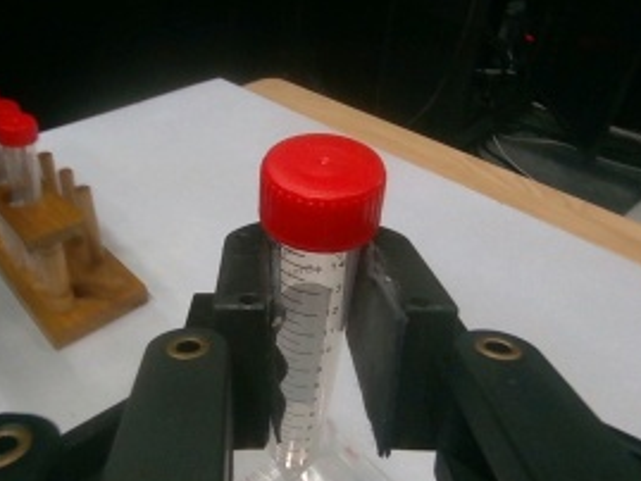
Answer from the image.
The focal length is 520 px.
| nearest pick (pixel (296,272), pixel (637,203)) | Pixel (296,272) |
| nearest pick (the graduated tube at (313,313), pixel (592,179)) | The graduated tube at (313,313) |
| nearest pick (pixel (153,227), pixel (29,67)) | Pixel (153,227) |
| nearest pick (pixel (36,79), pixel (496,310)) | Pixel (496,310) |
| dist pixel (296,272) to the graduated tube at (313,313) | 1.2 cm |
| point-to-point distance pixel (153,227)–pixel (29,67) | 87.5 cm |
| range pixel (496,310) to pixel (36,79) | 109.1 cm |
